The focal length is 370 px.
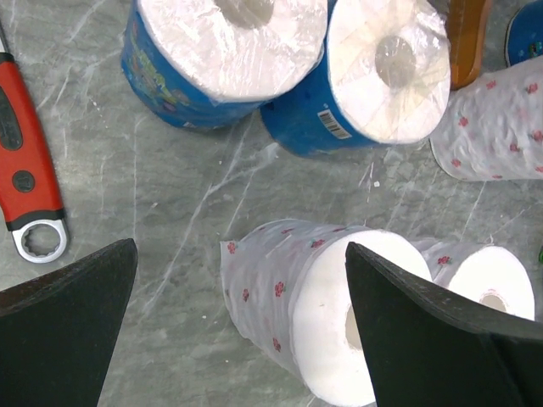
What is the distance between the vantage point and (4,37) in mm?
226

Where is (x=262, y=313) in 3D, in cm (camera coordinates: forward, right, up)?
(23.3, -0.6, -7.0)

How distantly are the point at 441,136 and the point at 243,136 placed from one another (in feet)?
0.730

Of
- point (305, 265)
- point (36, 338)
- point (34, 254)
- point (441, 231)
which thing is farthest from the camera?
point (441, 231)

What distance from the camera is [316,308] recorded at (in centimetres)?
20.5

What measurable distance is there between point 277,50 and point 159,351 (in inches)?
9.10

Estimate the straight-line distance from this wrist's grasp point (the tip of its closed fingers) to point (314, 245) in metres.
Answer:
0.079

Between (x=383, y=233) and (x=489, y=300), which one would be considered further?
(x=489, y=300)

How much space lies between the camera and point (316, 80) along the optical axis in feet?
0.762

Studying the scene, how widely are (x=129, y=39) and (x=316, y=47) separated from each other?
11.1 centimetres

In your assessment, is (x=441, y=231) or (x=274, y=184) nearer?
(x=274, y=184)

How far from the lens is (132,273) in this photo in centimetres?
14.4

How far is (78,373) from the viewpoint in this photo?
98 mm

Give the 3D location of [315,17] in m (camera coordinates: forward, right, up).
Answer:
(0.213, 0.025, 0.108)

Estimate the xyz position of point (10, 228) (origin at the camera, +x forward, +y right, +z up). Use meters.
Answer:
(0.224, -0.167, -0.016)

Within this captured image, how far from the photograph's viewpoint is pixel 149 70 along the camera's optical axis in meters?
0.205

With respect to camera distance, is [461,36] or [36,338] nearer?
[36,338]

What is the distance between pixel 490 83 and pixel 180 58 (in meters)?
0.300

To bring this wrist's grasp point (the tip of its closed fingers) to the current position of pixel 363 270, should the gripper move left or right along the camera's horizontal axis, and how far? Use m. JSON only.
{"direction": "right", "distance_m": 0.044}

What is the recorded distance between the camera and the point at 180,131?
0.925 ft

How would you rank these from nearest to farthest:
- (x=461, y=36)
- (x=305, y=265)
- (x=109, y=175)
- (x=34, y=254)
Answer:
(x=305, y=265) → (x=34, y=254) → (x=109, y=175) → (x=461, y=36)

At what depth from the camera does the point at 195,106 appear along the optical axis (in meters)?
0.213

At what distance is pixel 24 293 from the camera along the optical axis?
0.085 meters

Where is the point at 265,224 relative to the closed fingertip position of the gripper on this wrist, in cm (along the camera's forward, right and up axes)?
(16.4, 0.7, 0.1)

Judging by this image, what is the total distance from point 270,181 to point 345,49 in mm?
128

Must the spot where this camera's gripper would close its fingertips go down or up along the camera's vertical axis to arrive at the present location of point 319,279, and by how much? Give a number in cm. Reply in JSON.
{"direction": "down", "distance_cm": 2.4}

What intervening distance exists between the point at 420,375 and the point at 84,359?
9.0cm
